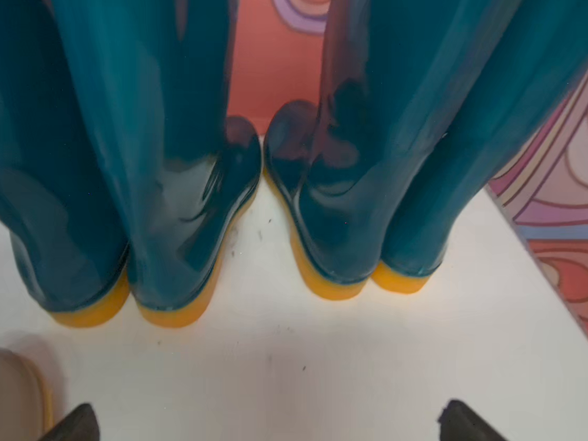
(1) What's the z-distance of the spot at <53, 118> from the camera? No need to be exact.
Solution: 0.16 m
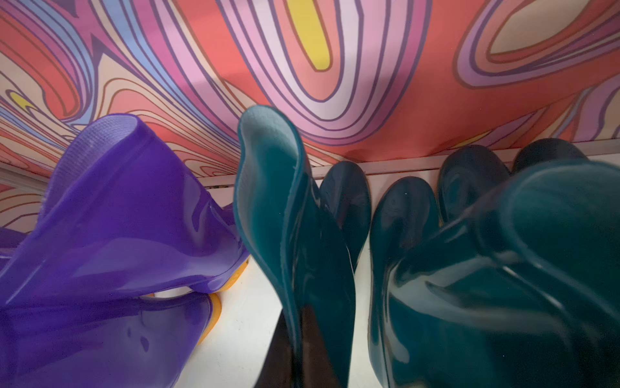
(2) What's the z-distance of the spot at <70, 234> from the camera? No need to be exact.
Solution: 0.15 m
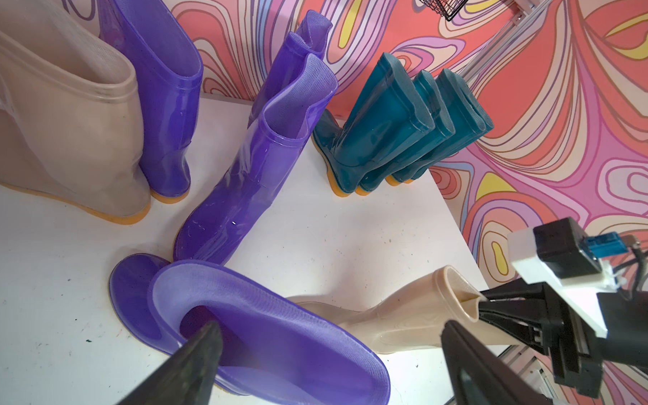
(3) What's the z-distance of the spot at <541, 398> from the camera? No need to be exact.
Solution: 0.06 m
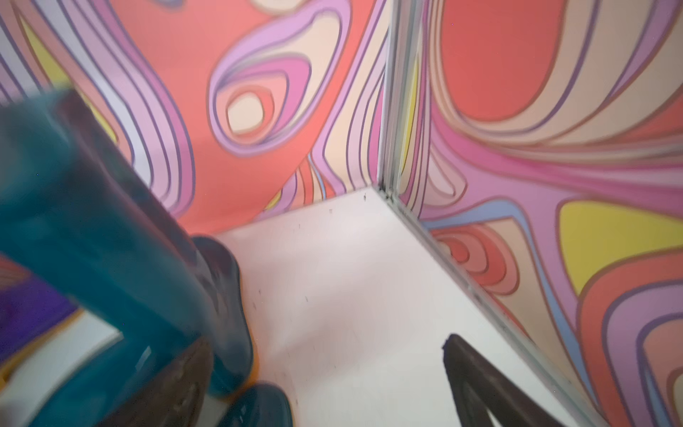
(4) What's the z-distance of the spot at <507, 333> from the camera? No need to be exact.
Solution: 0.31 m
